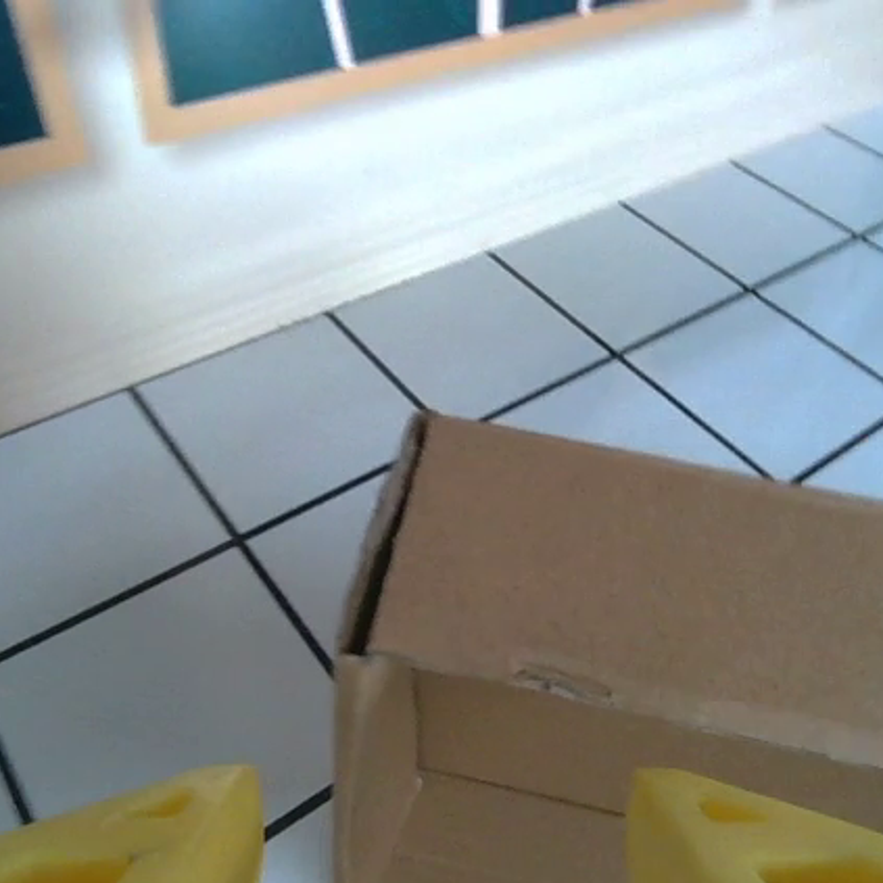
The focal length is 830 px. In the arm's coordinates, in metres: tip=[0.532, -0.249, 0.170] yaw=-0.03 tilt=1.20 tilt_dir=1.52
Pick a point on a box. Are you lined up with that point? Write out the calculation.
Box: at (575, 614)
Where the gripper would land if it went straight down: below the image
Error right in the image ≈ 0.020 m
Error up in the image ≈ 0.032 m
Image right, in the arm's axes = (cos(yaw), sin(yaw)) = (cos(-0.03), sin(-0.03)) = (1.000, -0.030)
Image up, in the arm's axes = (-sin(yaw), cos(yaw)) = (0.030, 1.000)
Move = error right × image right + error up × image up = 0.020 × (1.000, -0.030) + 0.032 × (0.030, 1.000) = (0.021, 0.031) m
Goal = tip + move = (0.532, -0.249) + (0.021, 0.031) = (0.553, -0.218) m
Distance to move = √(0.021² + 0.031²) = 0.037 m
Lined up (within 0.02 m)? 0.037 ≥ 0.02, so no
